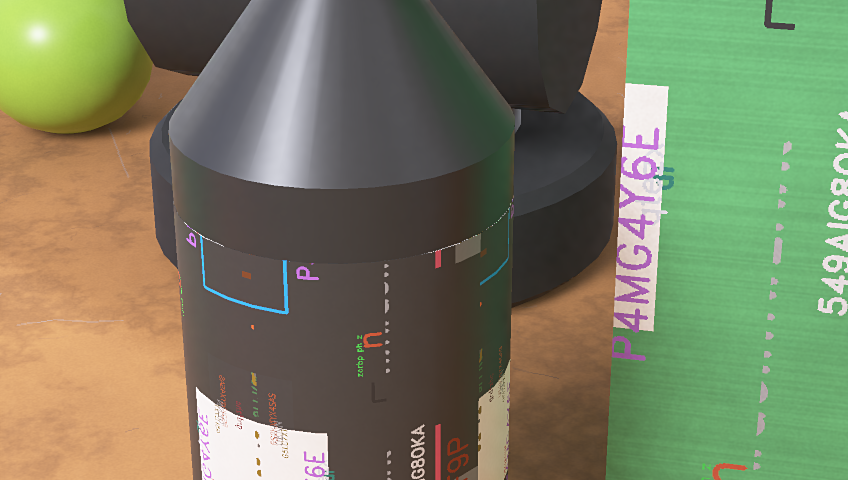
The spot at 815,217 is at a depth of 14 inches.
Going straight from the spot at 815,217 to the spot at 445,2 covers 5 inches.
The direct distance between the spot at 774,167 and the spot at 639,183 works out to 1 inch.
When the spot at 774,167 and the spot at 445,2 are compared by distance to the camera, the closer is the spot at 774,167.
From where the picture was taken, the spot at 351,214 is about 12 inches away.
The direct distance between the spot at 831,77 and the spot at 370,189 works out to 4 inches.
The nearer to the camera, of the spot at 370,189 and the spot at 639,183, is the spot at 370,189.
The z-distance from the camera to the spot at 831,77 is 13 inches.
